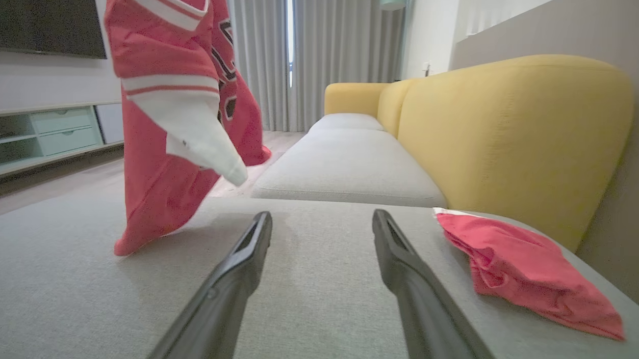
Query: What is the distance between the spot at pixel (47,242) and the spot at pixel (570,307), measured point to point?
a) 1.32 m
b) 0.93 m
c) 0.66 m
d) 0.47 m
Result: c
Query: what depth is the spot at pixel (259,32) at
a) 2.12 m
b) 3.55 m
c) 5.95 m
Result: b
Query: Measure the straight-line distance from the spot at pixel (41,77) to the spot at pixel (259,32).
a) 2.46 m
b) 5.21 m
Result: a
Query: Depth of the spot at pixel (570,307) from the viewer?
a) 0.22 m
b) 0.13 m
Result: a
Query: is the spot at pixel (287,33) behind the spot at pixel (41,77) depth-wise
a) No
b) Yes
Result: b
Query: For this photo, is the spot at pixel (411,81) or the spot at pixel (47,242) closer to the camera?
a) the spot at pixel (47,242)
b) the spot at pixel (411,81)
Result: a
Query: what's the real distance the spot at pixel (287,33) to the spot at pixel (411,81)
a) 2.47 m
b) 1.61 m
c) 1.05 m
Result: a
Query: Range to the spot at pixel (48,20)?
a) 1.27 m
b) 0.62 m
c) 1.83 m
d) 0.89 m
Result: c
